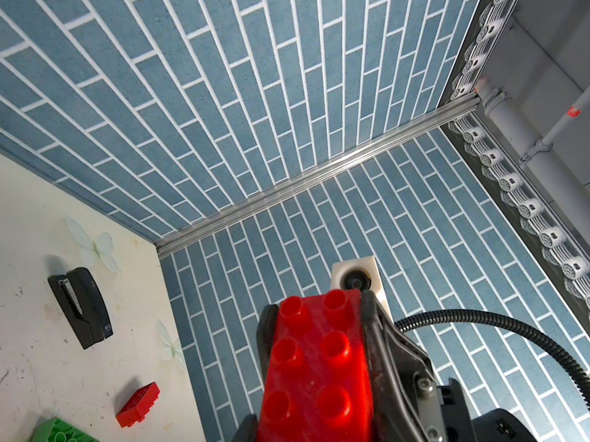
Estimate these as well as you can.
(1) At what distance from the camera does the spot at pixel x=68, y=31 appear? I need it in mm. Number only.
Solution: 406
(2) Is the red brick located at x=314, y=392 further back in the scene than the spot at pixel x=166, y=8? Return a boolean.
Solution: false
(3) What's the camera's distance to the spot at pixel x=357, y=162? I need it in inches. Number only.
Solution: 33.7
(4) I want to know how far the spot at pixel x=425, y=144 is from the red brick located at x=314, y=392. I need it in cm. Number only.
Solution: 89.8
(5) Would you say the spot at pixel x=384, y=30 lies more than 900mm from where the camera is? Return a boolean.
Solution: false
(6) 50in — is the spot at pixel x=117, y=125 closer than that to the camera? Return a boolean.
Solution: true
